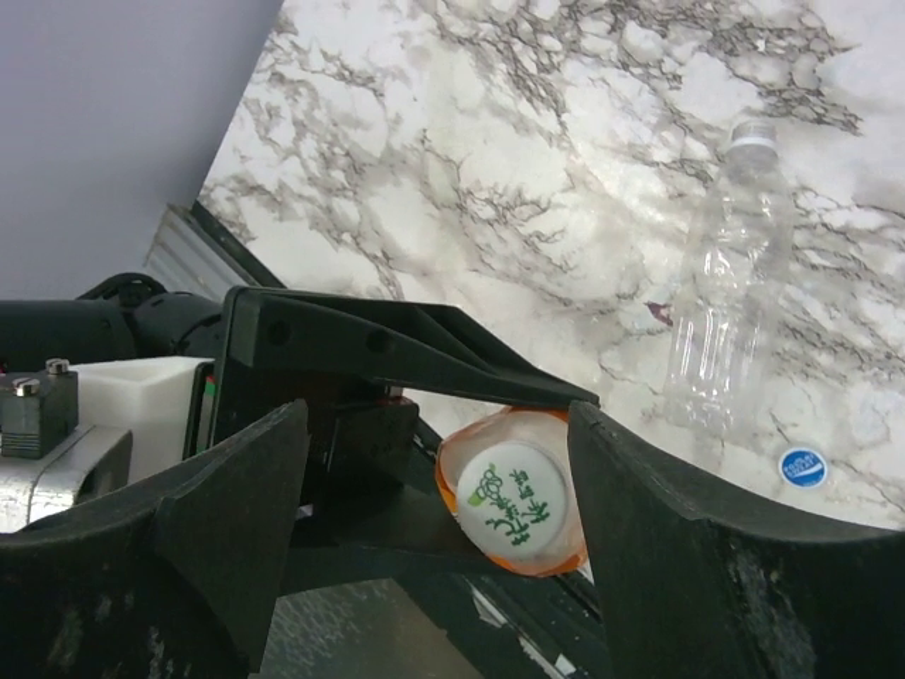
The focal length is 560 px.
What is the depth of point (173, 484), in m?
0.091
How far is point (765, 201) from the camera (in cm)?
38.6
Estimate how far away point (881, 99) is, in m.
0.355
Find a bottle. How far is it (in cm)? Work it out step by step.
Position in the image: (740, 241)
Endpoints: (702, 430), (764, 121)
Span in pixels = sqrt((764 - 702)**2 + (430 - 121)**2) = 315 px
True span ~ 21.9 cm
Depth = focal length * true span / span in pixels = 560 * 21.9 / 315 = 38.9 cm
